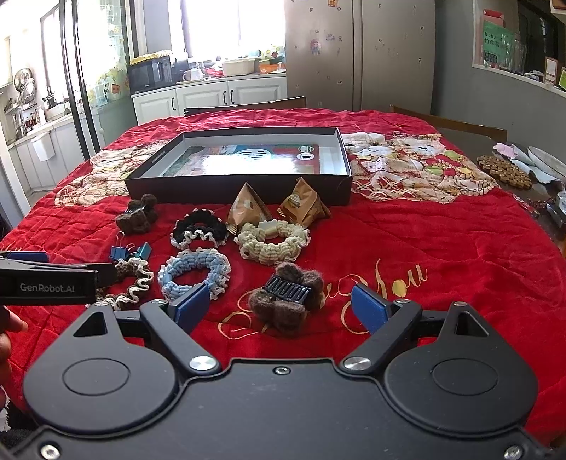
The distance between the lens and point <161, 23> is 175 centimeters.
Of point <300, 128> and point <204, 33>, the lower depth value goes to point <300, 128>.
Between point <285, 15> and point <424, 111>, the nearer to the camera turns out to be point <285, 15>.
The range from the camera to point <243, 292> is 22 centimeters.
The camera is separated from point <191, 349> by 6 centimeters.
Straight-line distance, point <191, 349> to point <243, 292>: 16 centimeters.
